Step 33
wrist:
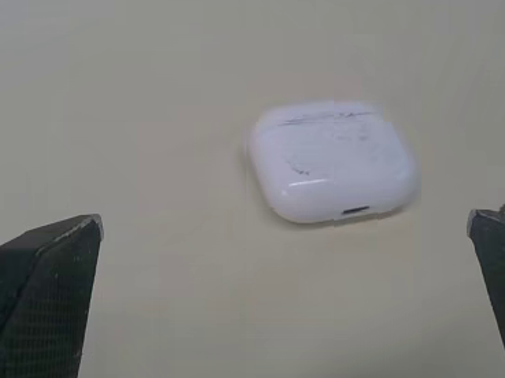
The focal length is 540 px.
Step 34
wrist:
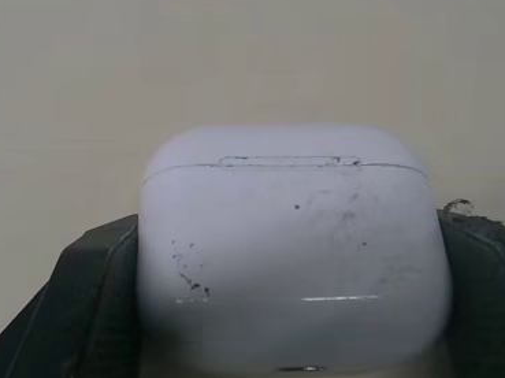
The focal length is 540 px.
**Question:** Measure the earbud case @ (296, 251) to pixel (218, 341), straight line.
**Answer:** approx 1.7 cm

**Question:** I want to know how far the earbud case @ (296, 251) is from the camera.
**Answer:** Around 7.8 cm.

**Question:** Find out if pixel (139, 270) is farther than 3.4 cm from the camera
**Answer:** yes

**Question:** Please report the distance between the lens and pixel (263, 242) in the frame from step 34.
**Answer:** Maybe 7.9 cm.

